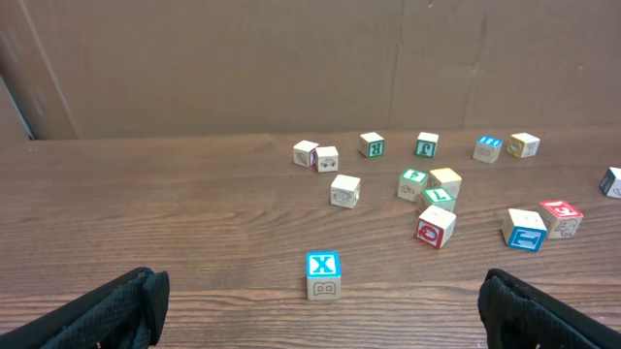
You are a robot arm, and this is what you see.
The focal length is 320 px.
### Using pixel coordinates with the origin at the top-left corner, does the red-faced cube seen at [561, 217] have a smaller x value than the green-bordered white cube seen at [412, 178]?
No

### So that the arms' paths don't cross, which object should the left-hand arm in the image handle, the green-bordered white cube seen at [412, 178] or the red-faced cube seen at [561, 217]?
The green-bordered white cube

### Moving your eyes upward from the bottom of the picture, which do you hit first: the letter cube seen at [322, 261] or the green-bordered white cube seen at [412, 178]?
The letter cube

